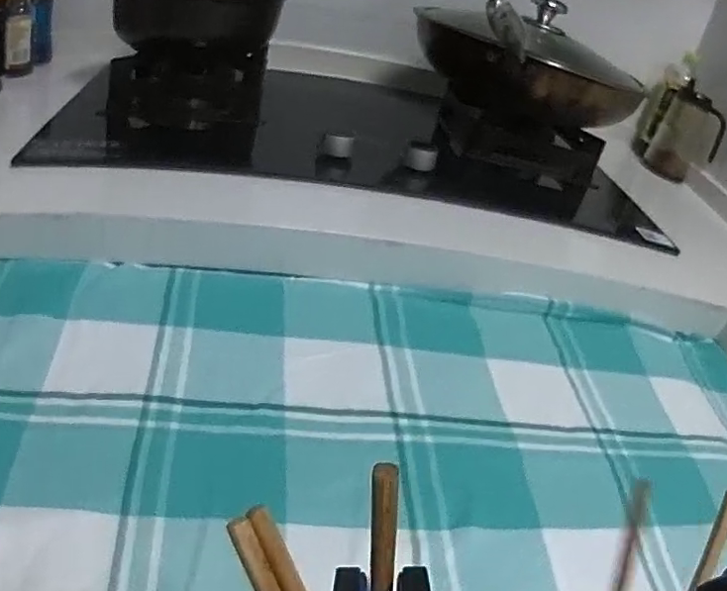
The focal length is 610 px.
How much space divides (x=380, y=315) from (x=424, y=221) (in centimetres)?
10.9

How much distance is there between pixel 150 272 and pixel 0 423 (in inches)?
7.52

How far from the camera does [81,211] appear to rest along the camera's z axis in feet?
1.550

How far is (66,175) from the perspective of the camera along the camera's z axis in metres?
0.519

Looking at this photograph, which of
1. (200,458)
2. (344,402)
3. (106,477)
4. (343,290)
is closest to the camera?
(106,477)

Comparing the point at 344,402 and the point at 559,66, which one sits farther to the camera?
the point at 559,66

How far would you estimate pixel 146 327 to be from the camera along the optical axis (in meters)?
0.447

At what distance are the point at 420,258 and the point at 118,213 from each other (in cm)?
26.1

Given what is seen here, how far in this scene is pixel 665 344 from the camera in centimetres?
59.9

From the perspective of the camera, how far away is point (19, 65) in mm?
773

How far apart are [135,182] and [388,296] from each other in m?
0.252

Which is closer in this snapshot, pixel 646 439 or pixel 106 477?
pixel 106 477

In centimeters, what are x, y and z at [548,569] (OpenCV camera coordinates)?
(11.6, 16.7, 34.0)

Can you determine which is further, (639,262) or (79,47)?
(79,47)

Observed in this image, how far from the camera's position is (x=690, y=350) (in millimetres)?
604

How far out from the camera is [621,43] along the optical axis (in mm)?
986

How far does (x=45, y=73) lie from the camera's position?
79.1 centimetres

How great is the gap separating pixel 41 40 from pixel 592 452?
93.8 centimetres

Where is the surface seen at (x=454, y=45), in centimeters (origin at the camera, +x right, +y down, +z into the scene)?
(10.2, -29.9, 67.5)

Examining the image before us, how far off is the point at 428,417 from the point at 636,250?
0.373m

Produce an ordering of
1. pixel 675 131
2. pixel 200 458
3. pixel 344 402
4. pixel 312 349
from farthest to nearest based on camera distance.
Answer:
pixel 675 131, pixel 312 349, pixel 344 402, pixel 200 458

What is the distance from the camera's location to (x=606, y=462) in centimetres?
43.2

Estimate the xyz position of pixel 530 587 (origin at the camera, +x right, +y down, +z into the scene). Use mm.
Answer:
(102, 172, 327)
